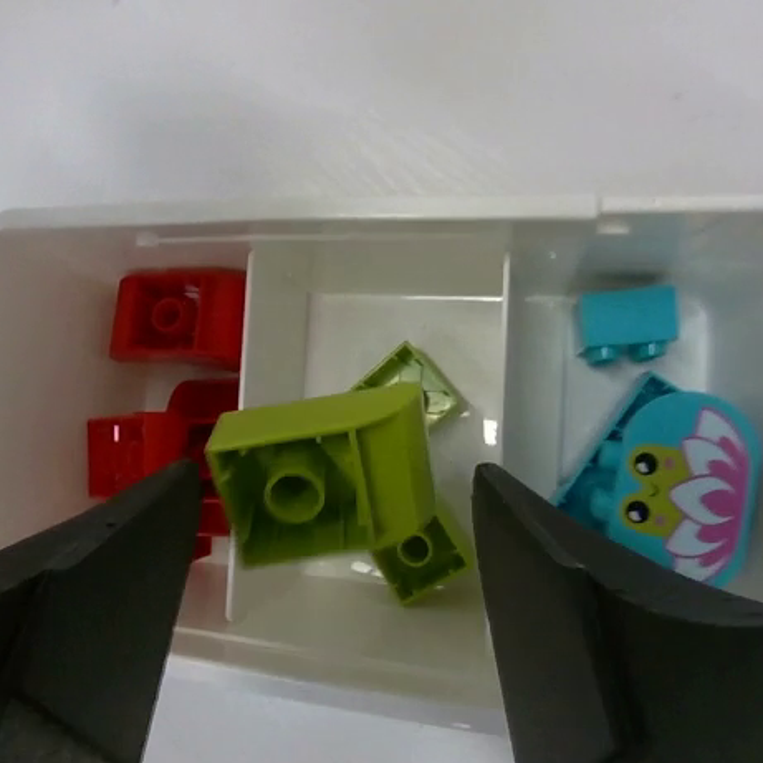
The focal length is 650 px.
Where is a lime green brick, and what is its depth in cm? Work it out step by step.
Location: (434, 555)
Edge pixels: (385, 580), (461, 530)
Span in pixels = √((461 − 385)² + (580 − 530)²) = 91 px
Actual span ≈ 3.4 cm
Depth = focal length × actual span ÷ span in pixels = 650 × 3.4 ÷ 91 = 24.3 cm
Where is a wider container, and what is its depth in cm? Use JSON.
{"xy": [479, 282], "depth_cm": 24.2}
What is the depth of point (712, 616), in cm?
6.3
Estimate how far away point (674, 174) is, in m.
0.252
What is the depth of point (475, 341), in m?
0.264
